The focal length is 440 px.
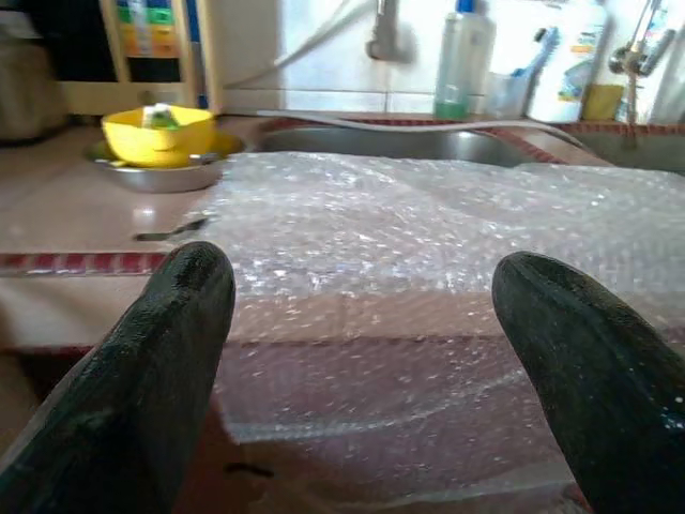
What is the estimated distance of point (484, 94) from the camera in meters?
0.825

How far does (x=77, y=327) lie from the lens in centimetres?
33.2

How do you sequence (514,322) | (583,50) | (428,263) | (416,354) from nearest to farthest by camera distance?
(514,322) → (428,263) → (416,354) → (583,50)

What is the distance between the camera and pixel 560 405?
0.079 metres

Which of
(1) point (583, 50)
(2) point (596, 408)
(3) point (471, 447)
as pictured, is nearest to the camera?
(2) point (596, 408)

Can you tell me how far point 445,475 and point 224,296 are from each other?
1.616 feet

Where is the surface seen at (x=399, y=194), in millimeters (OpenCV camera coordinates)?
(49, -54, 379)

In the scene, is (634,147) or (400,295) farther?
(634,147)

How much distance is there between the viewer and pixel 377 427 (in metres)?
0.431

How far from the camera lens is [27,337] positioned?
0.334 meters

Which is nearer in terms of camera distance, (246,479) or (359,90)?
(246,479)

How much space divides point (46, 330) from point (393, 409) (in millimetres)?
300

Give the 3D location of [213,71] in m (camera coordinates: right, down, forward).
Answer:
(-0.188, -0.268, 0.621)

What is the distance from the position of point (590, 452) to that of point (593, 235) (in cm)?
31.1

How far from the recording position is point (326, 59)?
77.2cm

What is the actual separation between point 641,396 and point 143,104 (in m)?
0.691

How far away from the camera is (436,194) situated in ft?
1.251

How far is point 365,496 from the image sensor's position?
1.747 ft

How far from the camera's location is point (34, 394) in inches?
14.87

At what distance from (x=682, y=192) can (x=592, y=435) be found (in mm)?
460

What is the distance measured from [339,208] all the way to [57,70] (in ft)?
1.636

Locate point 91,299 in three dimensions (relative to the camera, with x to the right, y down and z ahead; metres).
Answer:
(-0.188, 0.032, 0.321)
